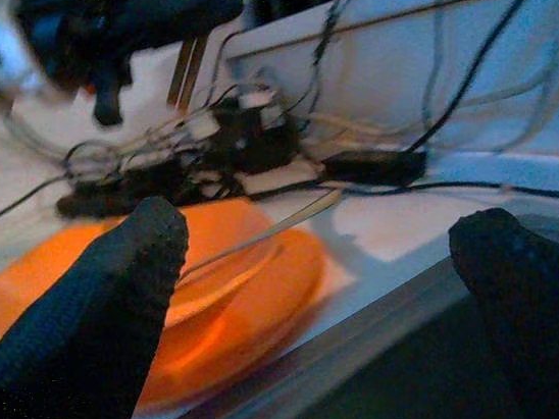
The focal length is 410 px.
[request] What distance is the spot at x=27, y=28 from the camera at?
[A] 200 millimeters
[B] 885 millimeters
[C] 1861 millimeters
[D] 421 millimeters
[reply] A
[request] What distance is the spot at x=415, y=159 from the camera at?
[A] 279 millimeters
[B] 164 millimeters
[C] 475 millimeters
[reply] C
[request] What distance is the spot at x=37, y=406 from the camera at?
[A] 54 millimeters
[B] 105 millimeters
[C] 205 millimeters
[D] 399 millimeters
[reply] A
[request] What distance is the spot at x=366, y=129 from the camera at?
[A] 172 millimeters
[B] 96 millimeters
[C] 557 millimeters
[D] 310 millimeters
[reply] C
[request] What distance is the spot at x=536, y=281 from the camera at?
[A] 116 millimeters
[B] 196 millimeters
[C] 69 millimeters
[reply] C
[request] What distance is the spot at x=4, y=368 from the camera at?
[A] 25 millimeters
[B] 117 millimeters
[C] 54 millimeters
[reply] C
